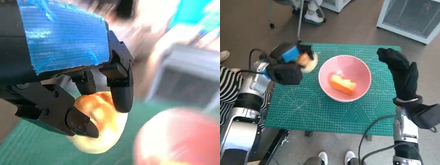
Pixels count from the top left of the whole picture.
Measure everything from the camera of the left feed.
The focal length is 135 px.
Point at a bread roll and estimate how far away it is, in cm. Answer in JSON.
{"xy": [99, 126], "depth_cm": 12.7}
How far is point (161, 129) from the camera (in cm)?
23.6
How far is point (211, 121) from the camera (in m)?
0.241
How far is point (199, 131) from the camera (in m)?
0.243
